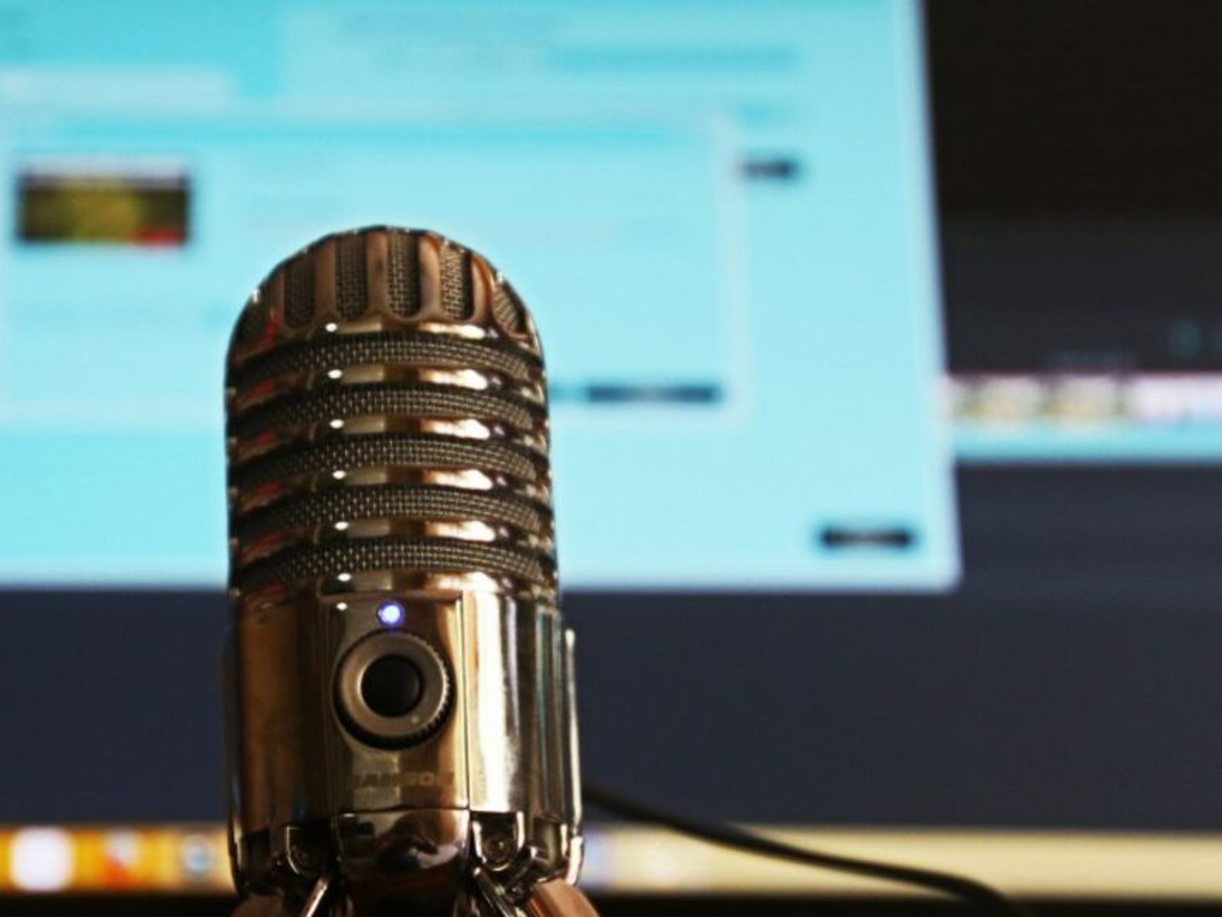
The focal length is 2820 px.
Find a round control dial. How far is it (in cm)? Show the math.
Position in the image: (392, 689)
Edges: (389, 747), (396, 631)
Span in pixels = sqrt((396 - 389)^2 + (747 - 631)^2) = 116 px
Actual span ≈ 1.8 cm
Depth = focal length * actual span / span in pixels = 2820 * 1.8 / 116 = 43.8 cm
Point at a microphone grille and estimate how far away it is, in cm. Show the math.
Position in the image: (385, 425)
Edges: (368, 231), (402, 585)
Span in pixels = sqrt((402 - 368)^2 + (585 - 231)^2) = 356 px
Actual span ≈ 5.5 cm
Depth = focal length * actual span / span in pixels = 2820 * 5.5 / 356 = 43.6 cm
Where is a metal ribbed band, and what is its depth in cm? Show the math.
Position in the image: (393, 559)
Edges: (238, 576), (546, 559)
Span in pixels = sqrt((546 - 238)^2 + (576 - 559)^2) = 308 px
Actual span ≈ 4.8 cm
Depth = focal length * actual span / span in pixels = 2820 * 4.8 / 308 = 43.9 cm
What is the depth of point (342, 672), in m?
0.430
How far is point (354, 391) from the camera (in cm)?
43.6
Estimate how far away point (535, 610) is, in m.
0.445
